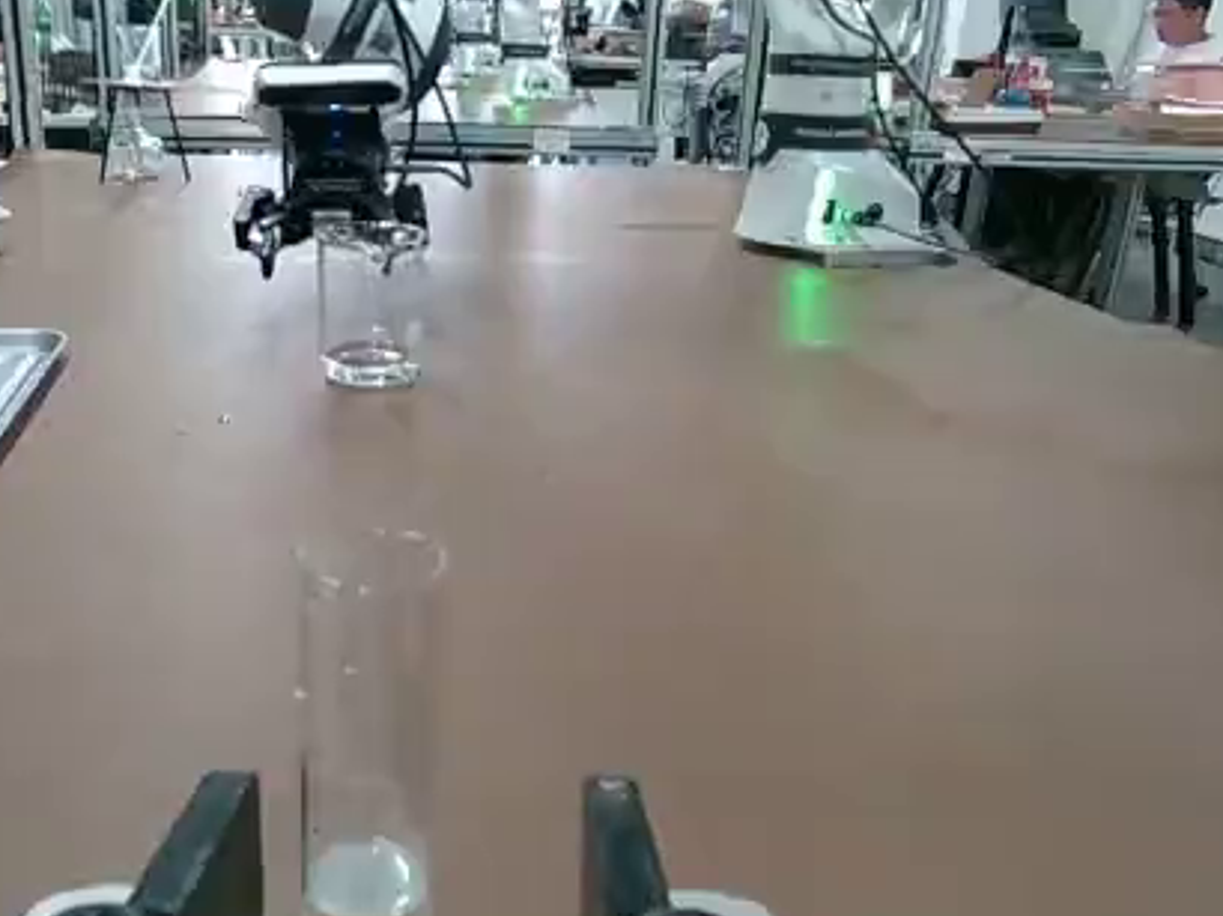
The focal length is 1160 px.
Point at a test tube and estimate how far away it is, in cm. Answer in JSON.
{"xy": [371, 586], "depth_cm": 13.7}
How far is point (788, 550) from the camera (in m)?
0.565
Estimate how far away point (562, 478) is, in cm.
64.0
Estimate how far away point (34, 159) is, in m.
1.761
